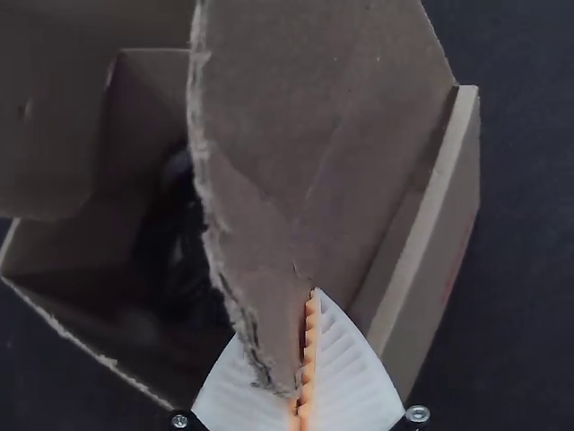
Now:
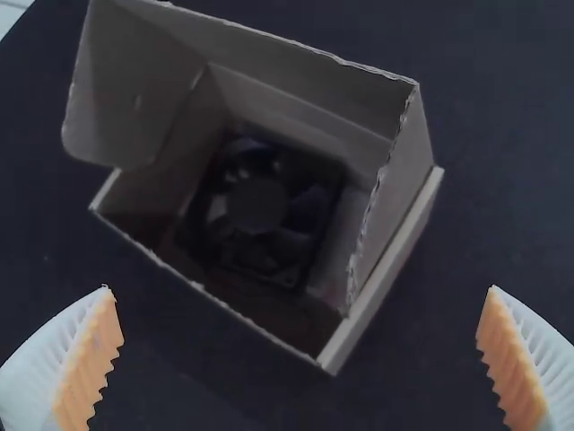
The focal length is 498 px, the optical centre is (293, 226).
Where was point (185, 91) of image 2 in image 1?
[96, 93]
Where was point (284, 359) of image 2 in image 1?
out of view
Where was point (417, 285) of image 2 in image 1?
[483, 302]
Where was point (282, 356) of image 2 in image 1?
out of view
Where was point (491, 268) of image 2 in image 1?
out of view
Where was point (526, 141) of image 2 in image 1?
out of view
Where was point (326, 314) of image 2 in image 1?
hidden
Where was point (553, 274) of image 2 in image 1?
out of view
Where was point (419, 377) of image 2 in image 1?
out of view
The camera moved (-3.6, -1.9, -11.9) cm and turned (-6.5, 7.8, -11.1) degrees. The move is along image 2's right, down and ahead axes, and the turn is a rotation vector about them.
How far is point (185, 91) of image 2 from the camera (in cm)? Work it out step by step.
In image 1: (96, 93)
Lens distortion: too large to triangulate
Estimated depth: about 31.5 cm
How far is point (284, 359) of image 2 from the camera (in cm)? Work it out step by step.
In image 1: out of view, so can't triangulate
Estimated depth: about 33.3 cm
